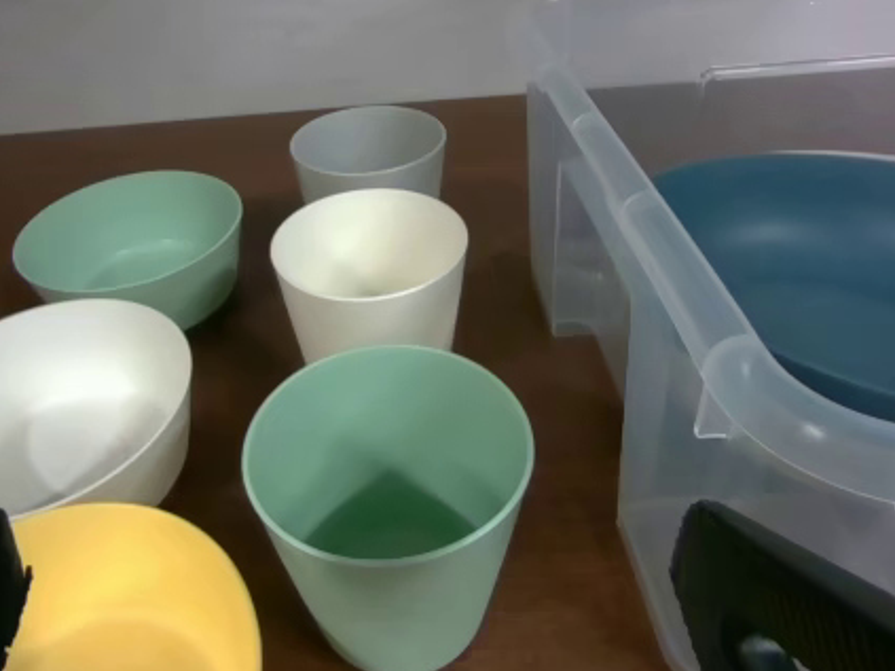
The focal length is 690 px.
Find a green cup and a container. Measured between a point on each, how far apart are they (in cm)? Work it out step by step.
Green cup: pixel (388, 439), depth ≈ 23.2 cm
Container: pixel (864, 62), depth ≈ 31.9 cm
Offset across the image ≈ 27.7 cm
Depth offset = 31.9 - 23.2 = 8.7 cm
Straight-line distance = √(offset across the image² + depth offset²) = √(27.7² + 8.7²) = 29.0 cm
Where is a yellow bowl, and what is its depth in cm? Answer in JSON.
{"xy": [138, 612], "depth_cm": 23.3}
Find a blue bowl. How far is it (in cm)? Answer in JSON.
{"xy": [868, 246], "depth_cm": 32.6}
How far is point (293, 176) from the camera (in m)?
0.498
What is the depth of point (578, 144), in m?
0.204
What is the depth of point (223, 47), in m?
0.566
